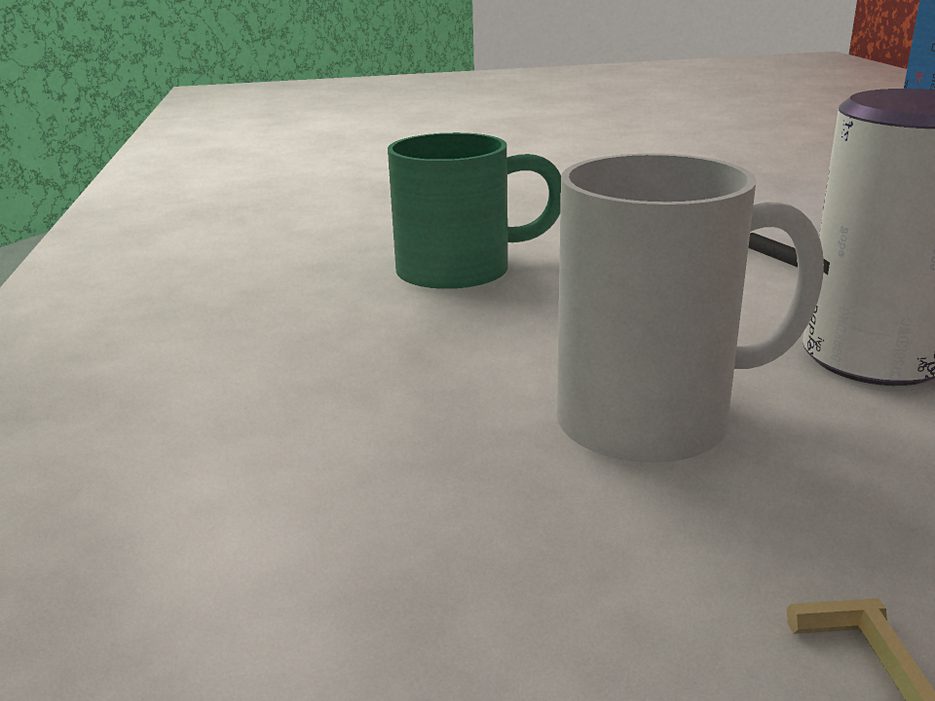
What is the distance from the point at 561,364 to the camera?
368mm

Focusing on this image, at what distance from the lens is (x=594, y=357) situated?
0.344 metres

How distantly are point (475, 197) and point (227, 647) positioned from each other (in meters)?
0.304

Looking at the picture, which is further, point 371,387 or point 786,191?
point 786,191

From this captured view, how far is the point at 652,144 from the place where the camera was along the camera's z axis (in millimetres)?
833

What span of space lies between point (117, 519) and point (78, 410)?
0.096 m

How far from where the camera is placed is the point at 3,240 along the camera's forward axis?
3.145m

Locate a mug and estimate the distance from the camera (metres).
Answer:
(663, 300), 0.323 metres

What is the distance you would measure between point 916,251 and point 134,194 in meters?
0.591

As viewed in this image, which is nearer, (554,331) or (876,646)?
(876,646)

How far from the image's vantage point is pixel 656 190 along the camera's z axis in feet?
1.233

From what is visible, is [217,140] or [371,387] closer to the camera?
[371,387]

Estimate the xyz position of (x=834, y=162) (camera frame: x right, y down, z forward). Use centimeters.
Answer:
(16.1, -8.3, 39.0)

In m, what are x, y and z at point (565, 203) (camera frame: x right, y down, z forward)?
(0.037, -0.056, 0.337)

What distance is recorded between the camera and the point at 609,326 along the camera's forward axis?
1.098 ft

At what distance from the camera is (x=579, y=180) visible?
361mm

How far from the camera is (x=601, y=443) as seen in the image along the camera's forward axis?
35.8 centimetres

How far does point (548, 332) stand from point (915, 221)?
0.179 meters
